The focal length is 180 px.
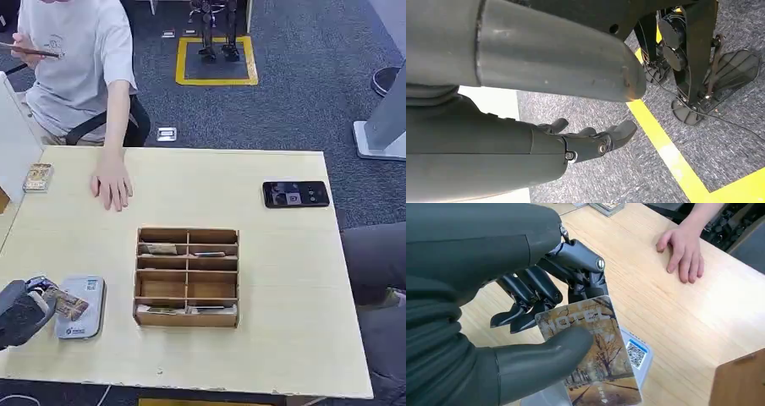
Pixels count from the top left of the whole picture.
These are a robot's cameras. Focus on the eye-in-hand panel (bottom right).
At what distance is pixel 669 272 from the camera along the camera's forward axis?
399 mm

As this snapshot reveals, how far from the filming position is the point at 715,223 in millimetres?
1684

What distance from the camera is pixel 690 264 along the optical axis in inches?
15.69

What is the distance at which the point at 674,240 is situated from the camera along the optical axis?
412 millimetres

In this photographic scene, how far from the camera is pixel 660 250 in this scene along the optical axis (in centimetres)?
42.5

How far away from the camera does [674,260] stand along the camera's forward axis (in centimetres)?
39.7

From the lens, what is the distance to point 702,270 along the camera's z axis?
39.7 cm
